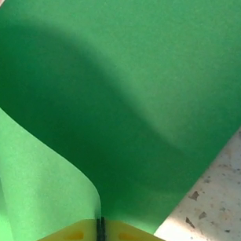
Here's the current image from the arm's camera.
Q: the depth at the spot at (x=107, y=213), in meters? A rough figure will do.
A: roughly 0.12 m
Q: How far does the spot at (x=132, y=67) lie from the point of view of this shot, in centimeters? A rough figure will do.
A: roughly 11 cm
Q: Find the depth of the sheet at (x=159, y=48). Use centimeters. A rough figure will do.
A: roughly 10 cm
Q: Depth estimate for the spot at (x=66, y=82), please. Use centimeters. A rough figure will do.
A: roughly 12 cm
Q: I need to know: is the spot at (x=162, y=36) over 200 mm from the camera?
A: no
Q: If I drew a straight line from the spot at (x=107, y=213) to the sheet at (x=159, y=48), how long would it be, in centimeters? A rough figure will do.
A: roughly 7 cm
